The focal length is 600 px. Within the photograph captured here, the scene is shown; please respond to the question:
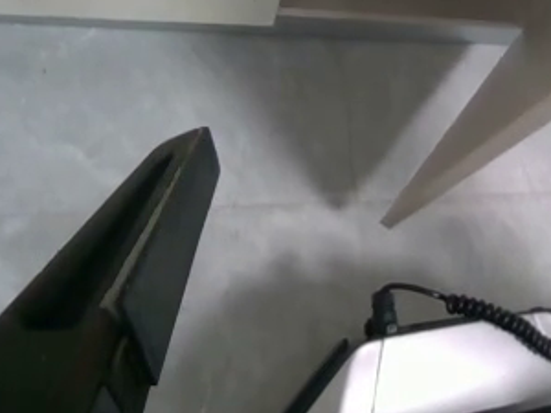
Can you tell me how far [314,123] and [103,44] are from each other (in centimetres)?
31.5

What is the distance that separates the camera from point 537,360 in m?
0.596

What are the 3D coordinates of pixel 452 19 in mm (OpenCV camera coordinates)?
(249, -265, 802)

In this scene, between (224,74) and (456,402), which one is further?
(224,74)

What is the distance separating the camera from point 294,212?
2.818ft

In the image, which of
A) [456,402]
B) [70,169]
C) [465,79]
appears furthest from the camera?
[465,79]

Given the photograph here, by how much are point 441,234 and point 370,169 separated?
0.146 m

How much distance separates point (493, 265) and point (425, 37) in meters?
0.386

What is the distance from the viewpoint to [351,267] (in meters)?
0.848

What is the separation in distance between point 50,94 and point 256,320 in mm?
409

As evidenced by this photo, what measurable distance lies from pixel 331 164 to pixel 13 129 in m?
0.421

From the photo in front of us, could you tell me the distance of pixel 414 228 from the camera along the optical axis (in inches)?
34.19

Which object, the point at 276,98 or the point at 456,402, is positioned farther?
the point at 276,98

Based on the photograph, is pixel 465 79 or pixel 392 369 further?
pixel 465 79

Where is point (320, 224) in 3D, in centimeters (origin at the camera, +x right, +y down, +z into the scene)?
(6.7, 2.8, 85.8)

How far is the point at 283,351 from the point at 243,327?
0.204ft

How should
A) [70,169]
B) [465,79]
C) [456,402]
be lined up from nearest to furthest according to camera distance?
[456,402], [70,169], [465,79]

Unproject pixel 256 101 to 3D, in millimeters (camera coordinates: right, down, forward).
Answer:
(-26, -153, 894)

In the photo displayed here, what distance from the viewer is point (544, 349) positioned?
59.7 centimetres

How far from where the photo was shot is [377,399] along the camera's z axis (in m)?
0.573

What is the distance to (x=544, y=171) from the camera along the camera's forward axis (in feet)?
3.030

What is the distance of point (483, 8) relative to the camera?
81.0cm

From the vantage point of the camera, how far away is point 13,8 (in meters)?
0.728
